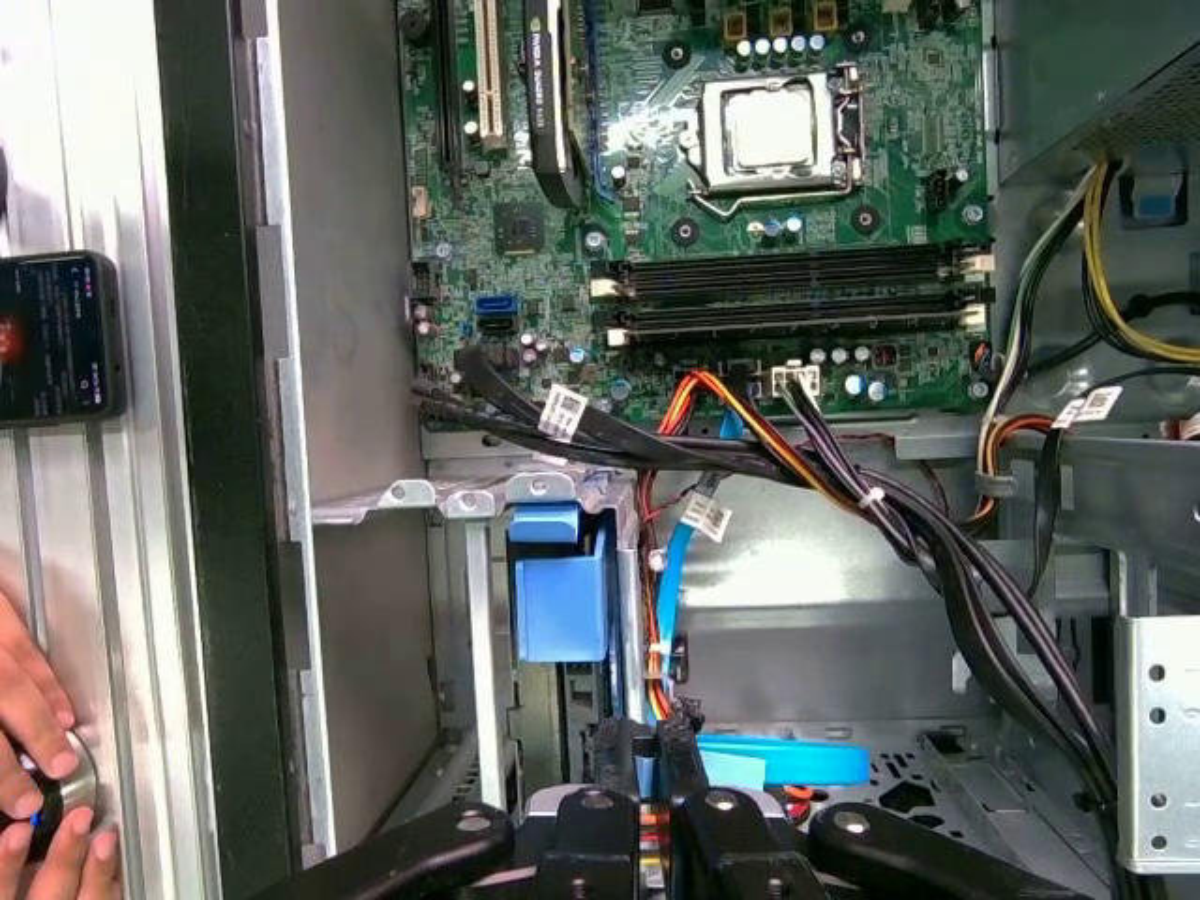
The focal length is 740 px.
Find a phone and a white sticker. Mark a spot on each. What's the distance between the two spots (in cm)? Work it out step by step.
Phone: pixel (60, 317), depth ≈ 34.7 cm
White sticker: pixel (565, 407), depth ≈ 25.0 cm
Offset in the image plane ≈ 24.8 cm
Depth offset = 34.7 - 25.0 = 9.7 cm
Total distance = sqrt(offset in the image plane^2 + depth offset^2) = sqrt(24.8^2 + 9.7^2) = 26.6 cm
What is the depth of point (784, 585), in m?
0.337
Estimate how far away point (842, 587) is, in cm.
33.4
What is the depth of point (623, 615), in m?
0.196
